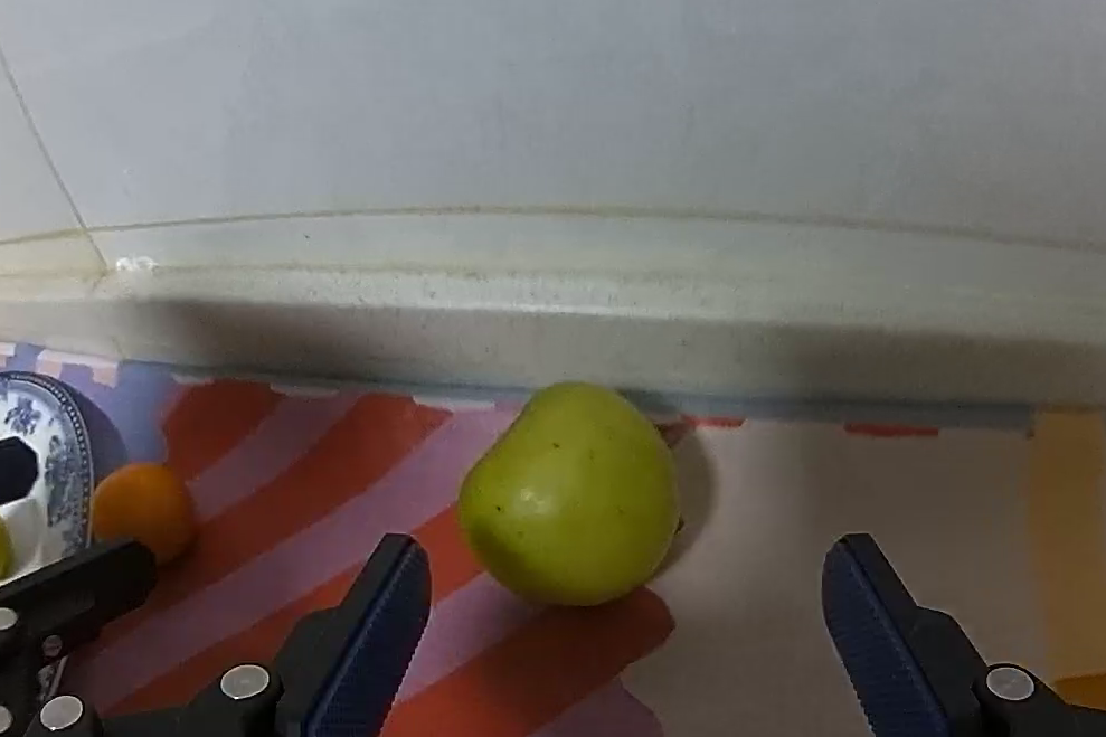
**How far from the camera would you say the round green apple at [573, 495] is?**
Looks like 5.2 inches.

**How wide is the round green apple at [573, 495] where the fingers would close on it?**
Around 1.8 inches across.

